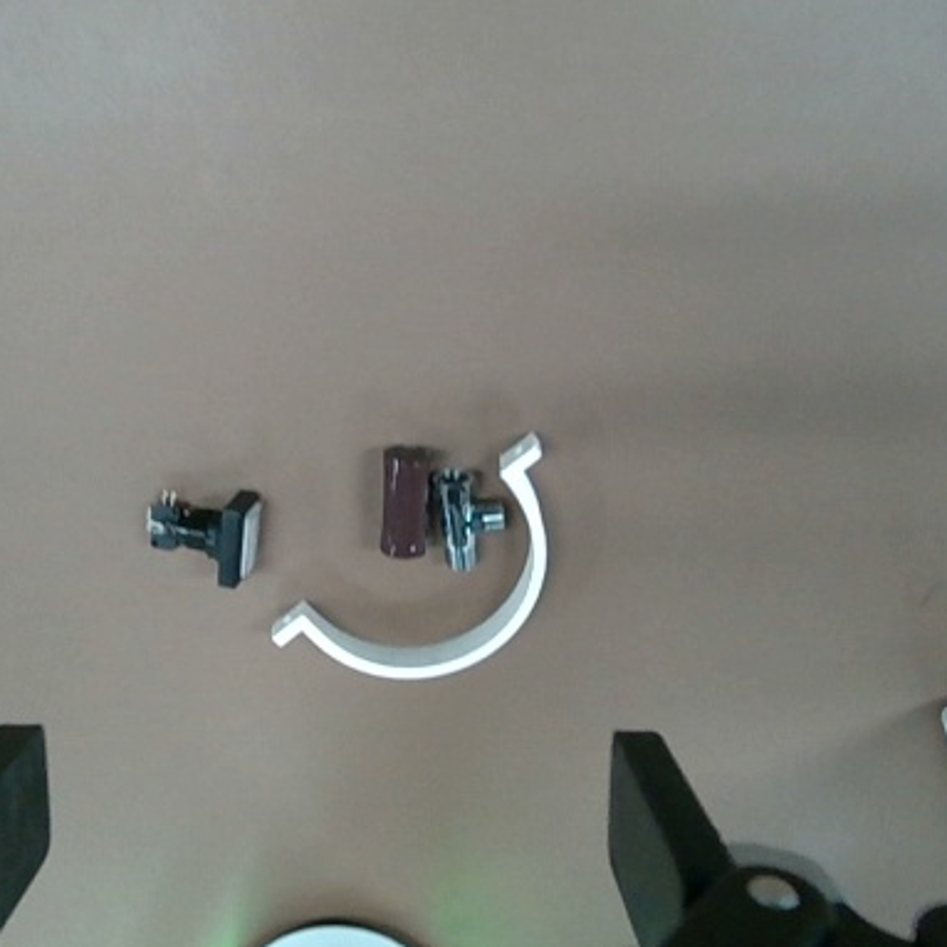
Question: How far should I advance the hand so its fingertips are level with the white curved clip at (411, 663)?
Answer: 41.5 cm

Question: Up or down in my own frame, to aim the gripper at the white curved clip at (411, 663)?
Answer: down

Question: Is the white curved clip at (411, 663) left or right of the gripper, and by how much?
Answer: right by 2.4 cm

